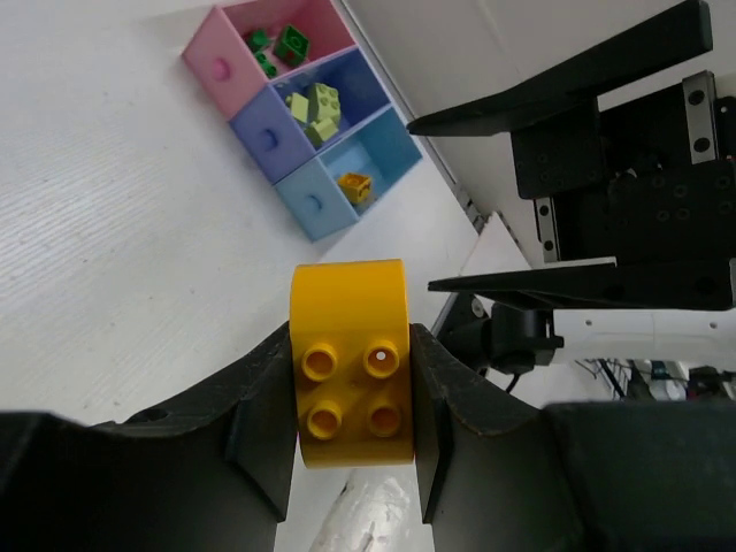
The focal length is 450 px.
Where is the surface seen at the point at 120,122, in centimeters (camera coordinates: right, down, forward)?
(-21.0, -13.3, 37.2)

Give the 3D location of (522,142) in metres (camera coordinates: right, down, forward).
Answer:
(0.084, -0.078, 0.250)

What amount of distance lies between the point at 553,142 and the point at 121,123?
0.339m

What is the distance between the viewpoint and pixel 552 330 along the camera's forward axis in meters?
0.499

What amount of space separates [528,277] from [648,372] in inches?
41.13

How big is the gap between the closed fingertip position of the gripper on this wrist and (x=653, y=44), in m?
0.167

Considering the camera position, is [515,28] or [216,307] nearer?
[216,307]

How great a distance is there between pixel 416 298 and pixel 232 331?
26.6cm

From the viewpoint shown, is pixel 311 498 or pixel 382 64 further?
pixel 382 64

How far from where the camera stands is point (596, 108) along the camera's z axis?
0.219 m

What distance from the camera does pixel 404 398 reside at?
119 millimetres

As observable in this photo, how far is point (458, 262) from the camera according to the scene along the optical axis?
26.80 inches

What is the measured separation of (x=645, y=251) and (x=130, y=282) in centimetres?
34.5

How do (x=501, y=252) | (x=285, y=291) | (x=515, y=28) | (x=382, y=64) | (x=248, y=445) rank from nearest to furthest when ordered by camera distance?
(x=248, y=445) < (x=285, y=291) < (x=515, y=28) < (x=382, y=64) < (x=501, y=252)

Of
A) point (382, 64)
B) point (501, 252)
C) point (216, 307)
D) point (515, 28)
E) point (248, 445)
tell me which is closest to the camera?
point (248, 445)

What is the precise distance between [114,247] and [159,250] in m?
0.034

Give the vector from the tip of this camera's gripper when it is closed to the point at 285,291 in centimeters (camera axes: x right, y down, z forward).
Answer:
(-8.0, -0.7, 30.0)

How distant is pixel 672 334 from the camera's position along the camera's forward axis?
465 mm

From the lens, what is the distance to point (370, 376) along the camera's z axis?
119mm

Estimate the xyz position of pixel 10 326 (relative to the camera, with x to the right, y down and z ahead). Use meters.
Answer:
(-0.235, 0.028, 0.291)

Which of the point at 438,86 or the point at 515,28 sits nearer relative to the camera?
the point at 515,28

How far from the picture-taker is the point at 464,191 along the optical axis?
78.5 centimetres

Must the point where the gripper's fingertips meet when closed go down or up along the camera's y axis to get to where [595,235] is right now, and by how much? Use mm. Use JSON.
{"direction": "up", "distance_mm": 41}

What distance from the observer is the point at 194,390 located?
90 mm

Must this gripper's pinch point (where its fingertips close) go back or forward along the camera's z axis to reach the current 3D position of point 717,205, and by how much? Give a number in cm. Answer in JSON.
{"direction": "forward", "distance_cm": 3.2}

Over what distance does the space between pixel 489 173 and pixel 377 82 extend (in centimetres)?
31.2

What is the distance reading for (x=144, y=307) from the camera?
0.352m
